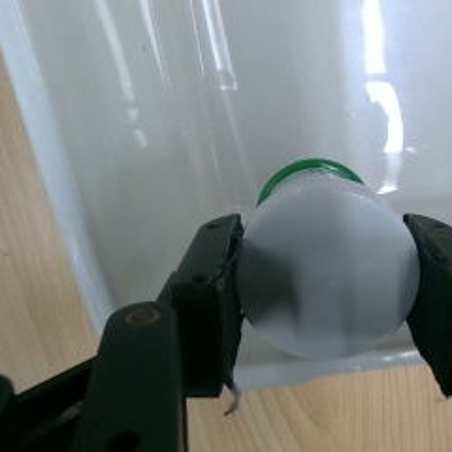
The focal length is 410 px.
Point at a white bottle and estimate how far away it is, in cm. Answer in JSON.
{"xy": [326, 262], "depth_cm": 8.7}
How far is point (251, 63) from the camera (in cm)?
20.2
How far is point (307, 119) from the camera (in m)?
0.210
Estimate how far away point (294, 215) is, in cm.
8.5
